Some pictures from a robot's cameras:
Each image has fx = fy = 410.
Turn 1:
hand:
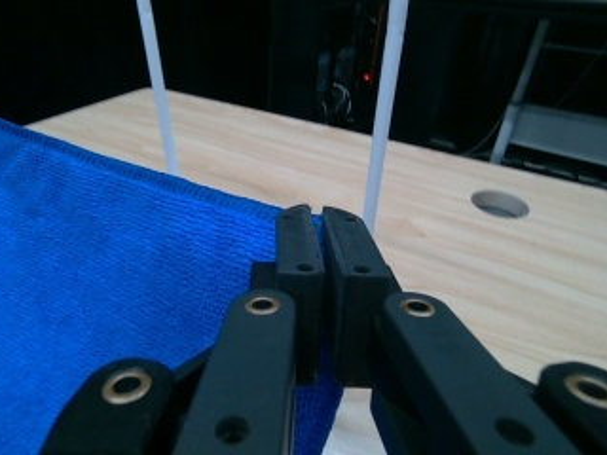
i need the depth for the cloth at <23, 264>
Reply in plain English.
166 millimetres, roughly.
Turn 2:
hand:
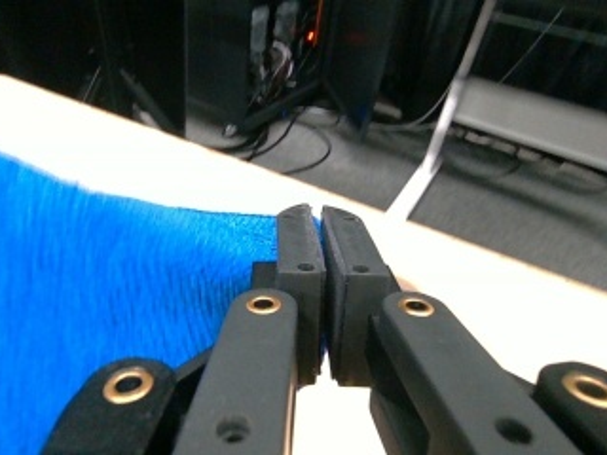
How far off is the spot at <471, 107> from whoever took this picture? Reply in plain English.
1422 millimetres, roughly.
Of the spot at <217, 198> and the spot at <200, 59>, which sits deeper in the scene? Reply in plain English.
That would be the spot at <200, 59>.
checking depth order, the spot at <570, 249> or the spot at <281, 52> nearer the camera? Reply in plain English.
The spot at <570, 249> is nearer.
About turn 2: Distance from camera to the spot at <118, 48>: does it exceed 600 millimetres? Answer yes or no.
yes
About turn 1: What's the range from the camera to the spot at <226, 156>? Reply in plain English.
I'd say 457 millimetres.
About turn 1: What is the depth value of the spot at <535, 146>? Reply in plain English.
1518 millimetres, roughly.
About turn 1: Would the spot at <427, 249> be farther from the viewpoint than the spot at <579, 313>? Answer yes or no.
yes
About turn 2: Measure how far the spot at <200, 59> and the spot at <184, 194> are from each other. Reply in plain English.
Best guess: 1245 millimetres.
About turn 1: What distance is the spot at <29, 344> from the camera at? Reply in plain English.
It's roughly 159 millimetres from the lens.
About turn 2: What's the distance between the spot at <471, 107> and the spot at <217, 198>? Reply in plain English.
roughly 1304 millimetres
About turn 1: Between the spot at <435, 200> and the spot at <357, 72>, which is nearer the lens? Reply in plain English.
The spot at <435, 200>, it seems.
